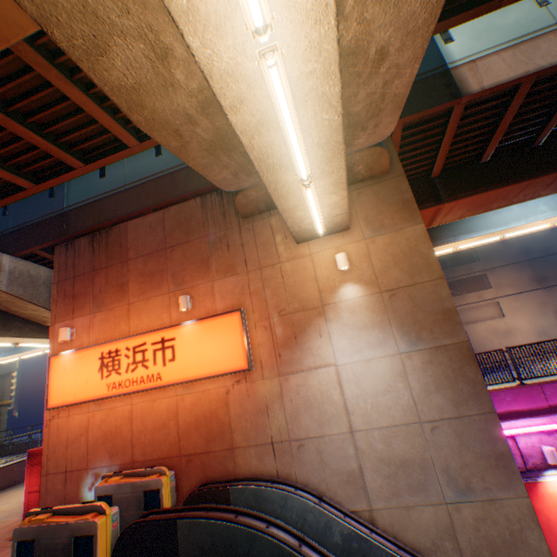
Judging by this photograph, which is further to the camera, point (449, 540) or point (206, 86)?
point (449, 540)

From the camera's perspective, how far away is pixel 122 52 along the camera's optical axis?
3.28 metres

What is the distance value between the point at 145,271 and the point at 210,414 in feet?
16.2

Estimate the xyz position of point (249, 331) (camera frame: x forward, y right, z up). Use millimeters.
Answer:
(7688, -805, -1453)

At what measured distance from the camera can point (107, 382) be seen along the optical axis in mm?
8234

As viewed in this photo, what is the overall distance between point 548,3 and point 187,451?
51.7 feet

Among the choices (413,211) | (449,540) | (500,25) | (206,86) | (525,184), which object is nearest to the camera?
(206,86)

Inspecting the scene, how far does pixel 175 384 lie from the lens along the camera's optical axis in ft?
25.1

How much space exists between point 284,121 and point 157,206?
749 centimetres

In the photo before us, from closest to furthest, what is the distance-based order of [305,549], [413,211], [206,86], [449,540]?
[206,86], [305,549], [449,540], [413,211]

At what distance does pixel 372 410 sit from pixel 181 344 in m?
5.27

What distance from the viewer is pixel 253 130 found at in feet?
12.9

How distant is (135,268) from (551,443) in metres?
14.3

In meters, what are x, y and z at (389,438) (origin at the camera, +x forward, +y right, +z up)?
(6.21, 2.48, -3.56)

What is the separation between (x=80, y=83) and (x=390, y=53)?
6.11 m

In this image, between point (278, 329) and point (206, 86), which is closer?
point (206, 86)

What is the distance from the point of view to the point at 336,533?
5621 millimetres

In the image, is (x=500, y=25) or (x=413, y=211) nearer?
(x=413, y=211)

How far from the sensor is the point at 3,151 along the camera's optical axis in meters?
6.97

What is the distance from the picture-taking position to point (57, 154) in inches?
279

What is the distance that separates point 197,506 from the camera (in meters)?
4.89

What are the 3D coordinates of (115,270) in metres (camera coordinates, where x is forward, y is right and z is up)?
(9.46, -5.54, 0.28)

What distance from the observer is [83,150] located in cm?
761
